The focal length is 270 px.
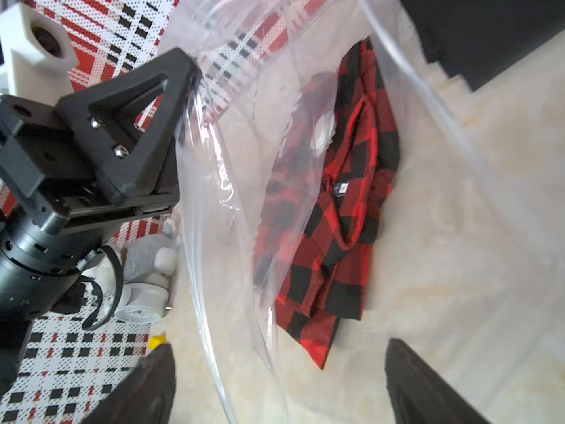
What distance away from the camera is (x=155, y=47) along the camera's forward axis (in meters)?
0.61

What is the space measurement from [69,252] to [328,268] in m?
0.23

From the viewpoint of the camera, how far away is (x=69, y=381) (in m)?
0.62

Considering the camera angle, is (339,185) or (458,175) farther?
(339,185)

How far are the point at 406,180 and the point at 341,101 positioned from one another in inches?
5.43

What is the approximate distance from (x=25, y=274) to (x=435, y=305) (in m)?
0.31

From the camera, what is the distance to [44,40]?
170 mm

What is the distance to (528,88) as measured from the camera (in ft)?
0.73

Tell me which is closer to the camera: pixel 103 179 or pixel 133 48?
pixel 103 179

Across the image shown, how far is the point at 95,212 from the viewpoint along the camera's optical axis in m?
0.15

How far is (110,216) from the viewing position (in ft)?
0.52

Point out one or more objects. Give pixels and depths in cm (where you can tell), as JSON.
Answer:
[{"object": "vacuum bag", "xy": [223, 192]}, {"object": "folded shirt", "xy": [342, 208], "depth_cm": 29.5}]

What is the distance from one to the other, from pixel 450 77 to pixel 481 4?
0.06m

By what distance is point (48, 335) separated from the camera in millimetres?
615

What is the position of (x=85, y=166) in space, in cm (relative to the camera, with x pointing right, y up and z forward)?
(-11.6, 2.5, 15.3)

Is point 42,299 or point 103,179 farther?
point 42,299

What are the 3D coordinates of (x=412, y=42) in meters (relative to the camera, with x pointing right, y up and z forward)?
(0.153, 0.188, 0.320)

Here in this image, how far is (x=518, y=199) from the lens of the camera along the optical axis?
21.2 cm
